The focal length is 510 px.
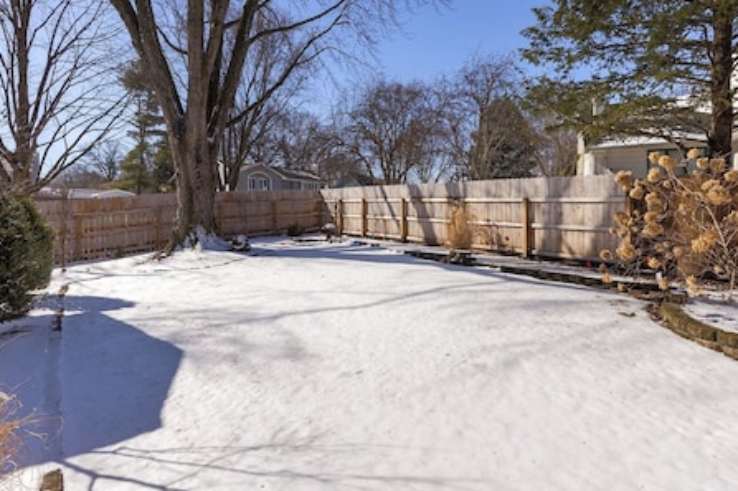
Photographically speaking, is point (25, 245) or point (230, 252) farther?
point (230, 252)

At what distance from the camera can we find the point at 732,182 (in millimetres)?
5397

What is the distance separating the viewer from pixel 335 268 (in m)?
9.27

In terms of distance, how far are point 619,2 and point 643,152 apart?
11.8 m

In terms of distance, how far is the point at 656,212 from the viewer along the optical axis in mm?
5973

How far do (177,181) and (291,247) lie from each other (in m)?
3.22

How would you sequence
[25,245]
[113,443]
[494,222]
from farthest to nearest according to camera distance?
[494,222] > [25,245] > [113,443]

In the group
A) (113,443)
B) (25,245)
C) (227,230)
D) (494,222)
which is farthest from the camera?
(227,230)

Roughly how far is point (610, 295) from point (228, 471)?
528 centimetres

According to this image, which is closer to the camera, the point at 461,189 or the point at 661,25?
the point at 661,25

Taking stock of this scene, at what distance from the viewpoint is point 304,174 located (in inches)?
1400

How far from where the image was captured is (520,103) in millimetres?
9123

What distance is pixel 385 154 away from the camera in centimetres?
3088

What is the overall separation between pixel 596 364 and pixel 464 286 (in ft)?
10.3

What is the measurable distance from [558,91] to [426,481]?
772 cm

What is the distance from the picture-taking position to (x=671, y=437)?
2804mm

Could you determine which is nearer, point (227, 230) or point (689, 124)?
point (689, 124)

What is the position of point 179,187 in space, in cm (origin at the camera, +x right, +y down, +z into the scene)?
(-448, -137, 1264)

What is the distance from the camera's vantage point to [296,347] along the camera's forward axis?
4848 mm

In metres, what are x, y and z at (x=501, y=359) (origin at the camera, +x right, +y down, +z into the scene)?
(1.11, 0.95, 4.15)

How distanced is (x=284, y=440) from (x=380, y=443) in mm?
594

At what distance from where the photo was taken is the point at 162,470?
2.91 meters

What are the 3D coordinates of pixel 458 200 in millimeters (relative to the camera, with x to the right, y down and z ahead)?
(2220, -1092, 12368)
